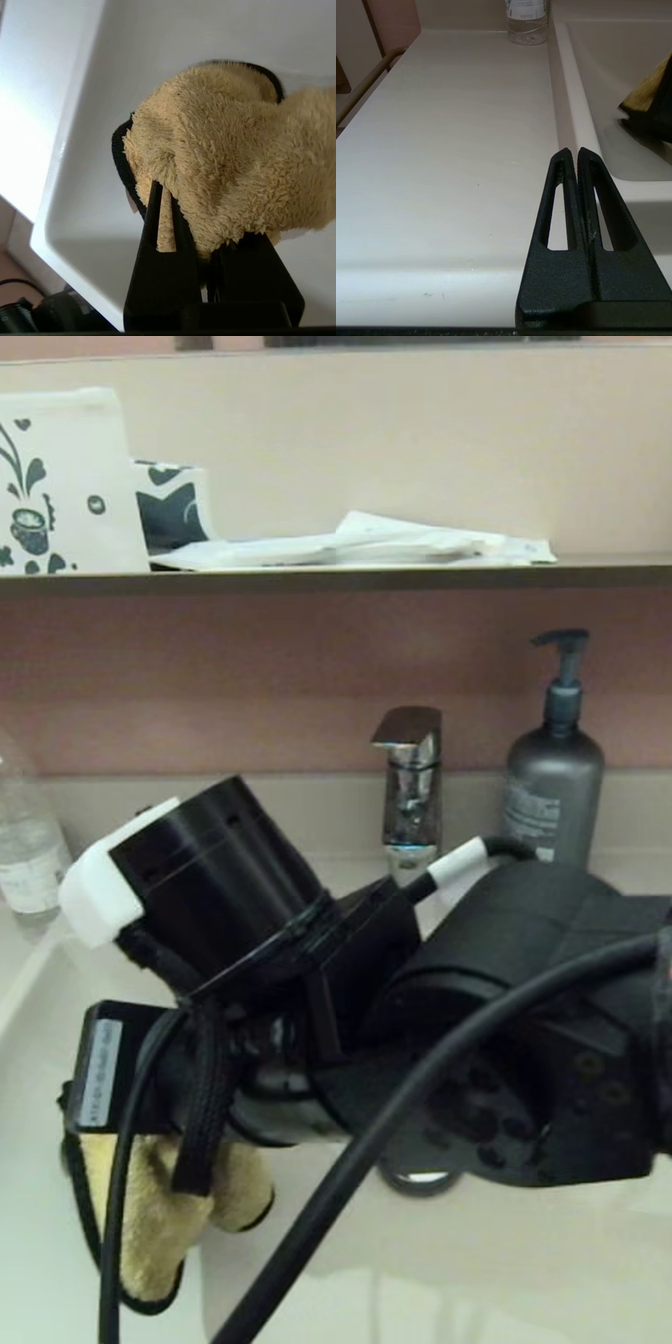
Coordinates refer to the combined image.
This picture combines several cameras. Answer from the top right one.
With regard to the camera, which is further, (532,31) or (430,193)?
(532,31)

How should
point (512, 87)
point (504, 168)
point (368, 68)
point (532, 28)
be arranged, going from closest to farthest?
point (504, 168)
point (512, 87)
point (532, 28)
point (368, 68)

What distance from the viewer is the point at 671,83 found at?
0.253m

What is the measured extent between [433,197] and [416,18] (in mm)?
434

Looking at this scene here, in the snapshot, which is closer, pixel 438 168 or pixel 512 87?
pixel 438 168

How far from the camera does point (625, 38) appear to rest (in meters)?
0.412

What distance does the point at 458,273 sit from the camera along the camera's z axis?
203mm

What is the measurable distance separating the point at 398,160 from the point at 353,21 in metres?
0.400

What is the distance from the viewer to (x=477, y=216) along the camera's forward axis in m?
0.241

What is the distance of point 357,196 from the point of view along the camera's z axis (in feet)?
0.867

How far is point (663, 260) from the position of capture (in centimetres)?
18.9

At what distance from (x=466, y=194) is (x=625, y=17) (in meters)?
0.347

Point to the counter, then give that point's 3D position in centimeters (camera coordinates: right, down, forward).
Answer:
(435, 140), at (-6.8, -2.7, 31.8)

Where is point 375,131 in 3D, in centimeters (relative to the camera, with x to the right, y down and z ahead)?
(-13.1, -3.7, 33.3)

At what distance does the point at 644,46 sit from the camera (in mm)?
413

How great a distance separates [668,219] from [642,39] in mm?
335

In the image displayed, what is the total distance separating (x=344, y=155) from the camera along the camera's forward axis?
11.97 inches

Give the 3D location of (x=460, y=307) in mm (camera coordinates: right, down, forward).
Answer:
(-26, 85, 187)
